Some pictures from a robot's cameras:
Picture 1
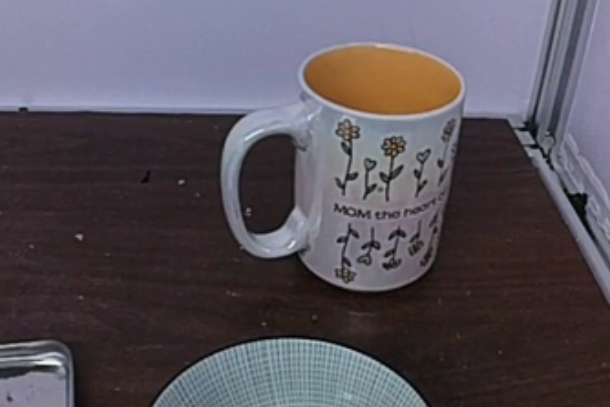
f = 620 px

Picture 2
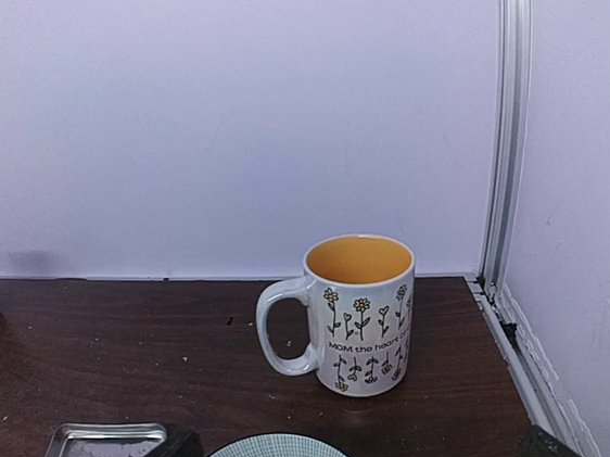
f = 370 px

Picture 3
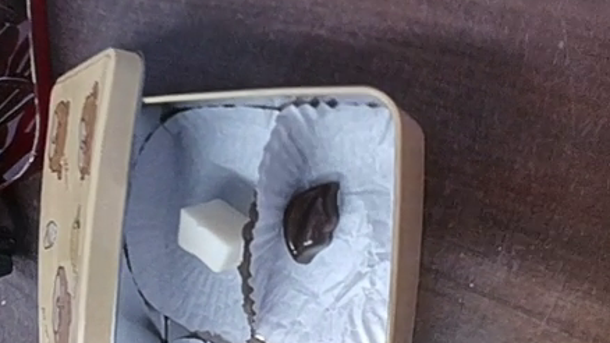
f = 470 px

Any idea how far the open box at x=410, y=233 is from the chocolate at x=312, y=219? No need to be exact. 4cm
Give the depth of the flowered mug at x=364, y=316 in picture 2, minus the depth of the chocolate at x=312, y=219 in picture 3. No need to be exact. 9cm
